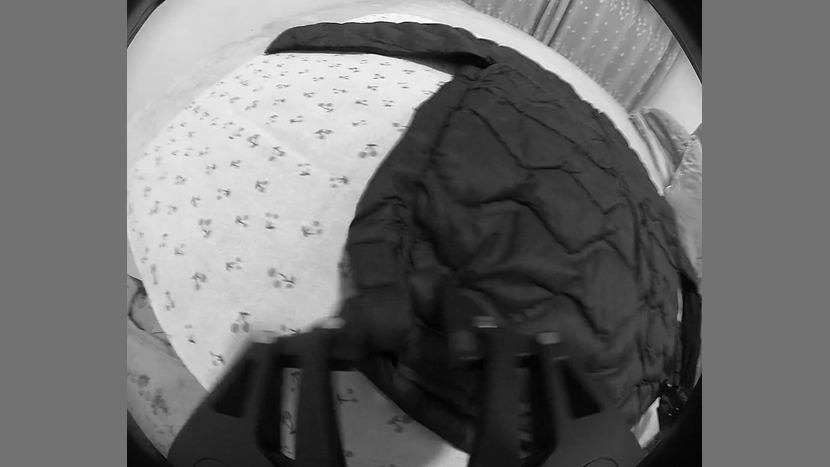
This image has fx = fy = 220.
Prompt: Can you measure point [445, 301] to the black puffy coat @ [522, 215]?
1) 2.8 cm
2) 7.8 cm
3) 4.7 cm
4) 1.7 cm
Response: 2

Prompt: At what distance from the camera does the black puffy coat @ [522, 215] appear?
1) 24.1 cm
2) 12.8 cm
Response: 2

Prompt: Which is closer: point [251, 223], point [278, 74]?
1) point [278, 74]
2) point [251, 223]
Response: 2

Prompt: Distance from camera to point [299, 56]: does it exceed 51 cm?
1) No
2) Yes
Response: 1

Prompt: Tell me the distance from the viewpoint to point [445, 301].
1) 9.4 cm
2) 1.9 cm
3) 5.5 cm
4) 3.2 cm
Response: 1

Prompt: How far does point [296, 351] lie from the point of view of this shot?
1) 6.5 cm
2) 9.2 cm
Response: 1

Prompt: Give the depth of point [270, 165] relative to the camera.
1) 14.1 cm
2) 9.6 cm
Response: 1

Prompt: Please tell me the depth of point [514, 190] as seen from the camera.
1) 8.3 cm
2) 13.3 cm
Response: 2

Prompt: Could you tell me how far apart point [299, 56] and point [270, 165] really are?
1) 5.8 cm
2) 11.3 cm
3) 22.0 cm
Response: 3

